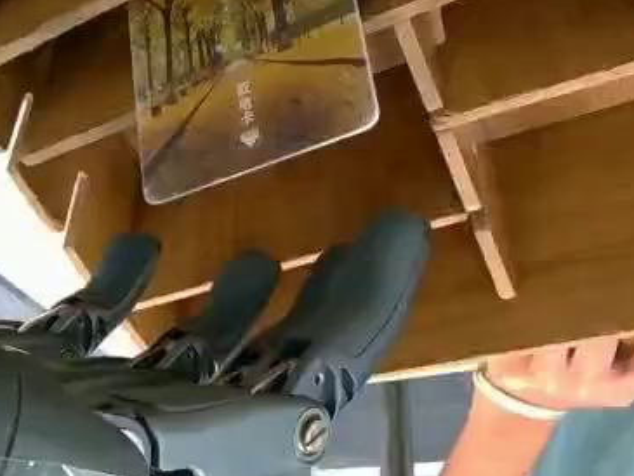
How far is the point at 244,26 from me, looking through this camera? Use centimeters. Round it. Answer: 16 centimeters
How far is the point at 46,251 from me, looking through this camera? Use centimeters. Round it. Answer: 41 centimeters
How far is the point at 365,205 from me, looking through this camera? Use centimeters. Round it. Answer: 18 centimeters
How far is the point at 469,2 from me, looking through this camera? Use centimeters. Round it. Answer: 17 centimeters
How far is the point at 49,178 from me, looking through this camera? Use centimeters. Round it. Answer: 19 centimeters
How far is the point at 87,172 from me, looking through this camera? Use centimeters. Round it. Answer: 20 centimeters
